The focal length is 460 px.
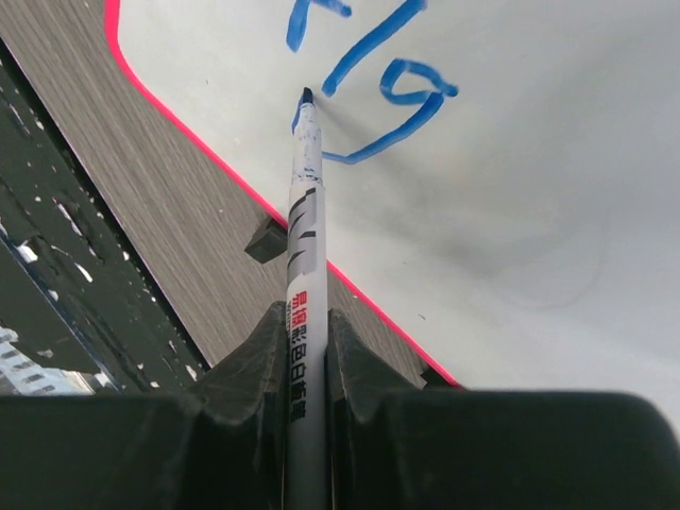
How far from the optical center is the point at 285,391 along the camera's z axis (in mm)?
101

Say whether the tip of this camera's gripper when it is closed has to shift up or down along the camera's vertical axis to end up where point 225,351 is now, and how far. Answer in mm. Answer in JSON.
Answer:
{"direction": "down", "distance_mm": 42}

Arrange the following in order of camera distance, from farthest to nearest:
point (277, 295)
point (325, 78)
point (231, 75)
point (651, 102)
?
point (277, 295), point (231, 75), point (325, 78), point (651, 102)

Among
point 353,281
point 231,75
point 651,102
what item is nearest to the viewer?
point 651,102

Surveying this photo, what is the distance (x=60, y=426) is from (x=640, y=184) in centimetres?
11.9

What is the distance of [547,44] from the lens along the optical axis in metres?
0.093

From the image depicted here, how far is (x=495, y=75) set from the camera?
0.345 feet

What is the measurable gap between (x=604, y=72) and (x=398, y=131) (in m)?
0.057

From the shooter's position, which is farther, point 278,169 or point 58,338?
point 58,338

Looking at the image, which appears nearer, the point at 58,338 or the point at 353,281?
the point at 353,281

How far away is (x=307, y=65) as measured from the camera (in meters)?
0.135

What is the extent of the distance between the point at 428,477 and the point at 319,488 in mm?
65

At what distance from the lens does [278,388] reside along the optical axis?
8.8 centimetres

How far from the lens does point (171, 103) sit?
198 mm

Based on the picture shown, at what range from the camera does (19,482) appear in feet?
0.098

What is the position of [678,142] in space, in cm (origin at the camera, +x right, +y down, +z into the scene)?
(6.7, -2.2, 9.4)

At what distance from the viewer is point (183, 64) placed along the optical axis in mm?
169

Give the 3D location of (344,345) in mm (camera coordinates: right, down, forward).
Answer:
(1, 21, 107)

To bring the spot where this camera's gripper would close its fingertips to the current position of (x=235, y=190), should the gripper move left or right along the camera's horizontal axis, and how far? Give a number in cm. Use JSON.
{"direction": "left", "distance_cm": 4.7}

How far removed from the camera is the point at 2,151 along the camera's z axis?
0.772 ft

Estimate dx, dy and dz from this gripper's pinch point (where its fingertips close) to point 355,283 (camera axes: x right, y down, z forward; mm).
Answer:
(18, -5, 93)

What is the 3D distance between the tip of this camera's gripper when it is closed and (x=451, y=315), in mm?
87

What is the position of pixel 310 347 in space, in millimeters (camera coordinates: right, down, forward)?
(-7, 22, 106)

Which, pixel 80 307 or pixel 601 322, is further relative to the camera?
pixel 80 307

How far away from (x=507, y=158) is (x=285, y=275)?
0.171 m

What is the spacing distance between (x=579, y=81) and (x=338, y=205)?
0.357 feet

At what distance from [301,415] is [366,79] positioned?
89mm
